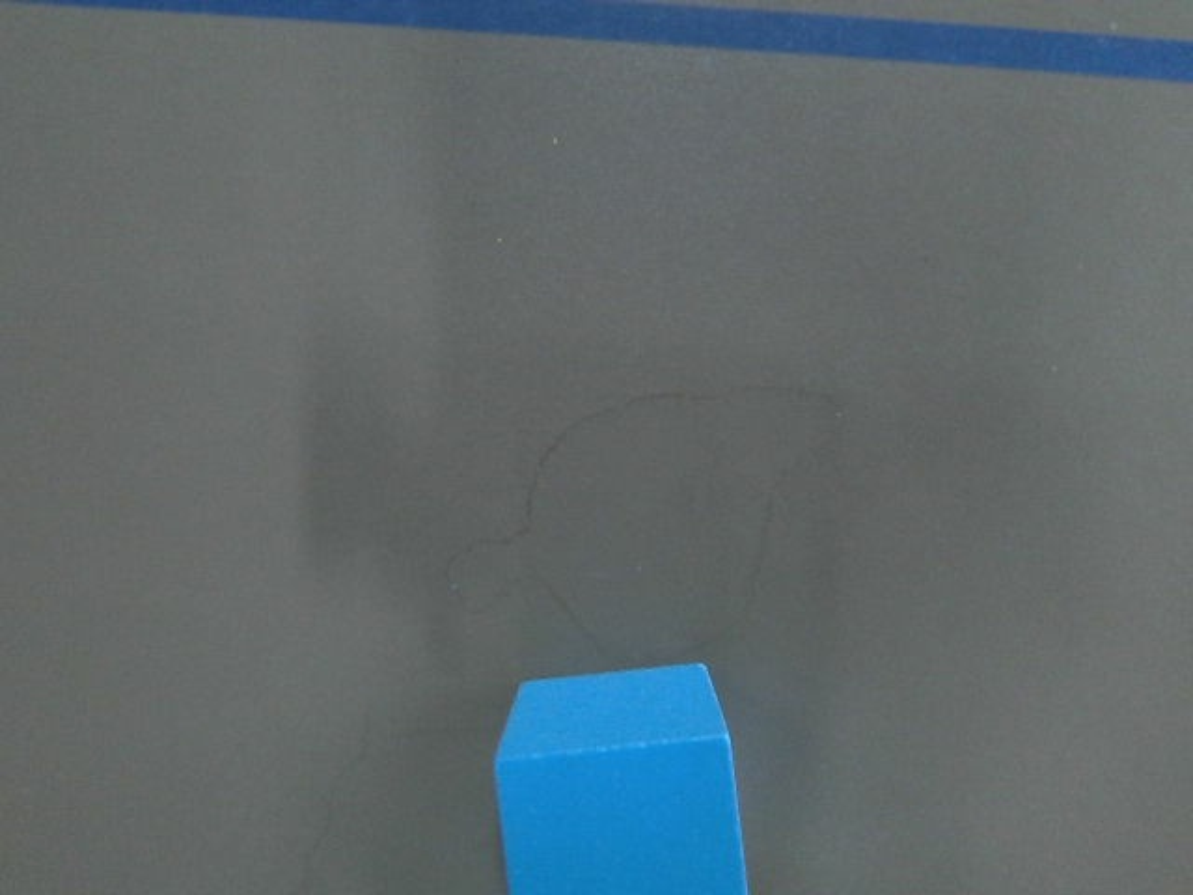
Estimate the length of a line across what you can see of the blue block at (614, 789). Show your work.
True span ≈ 4.7 cm
Endpoints: (500, 802), (734, 777)
Span in pixels = √((734 − 500)² + (802 − 777)²) = 235 px
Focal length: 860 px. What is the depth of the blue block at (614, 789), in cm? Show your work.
Distance from the camera = focal length × true span / span in pixels = 860 × 4.7 / 235 = 17.2 cm
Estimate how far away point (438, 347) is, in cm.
21.8
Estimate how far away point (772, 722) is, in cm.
22.1
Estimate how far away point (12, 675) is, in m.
0.224
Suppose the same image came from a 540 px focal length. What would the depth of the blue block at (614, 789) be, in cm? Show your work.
Distance from the camera = focal length × true span / span in pixels = 540 × 4.7 / 235 = 10.8 cm
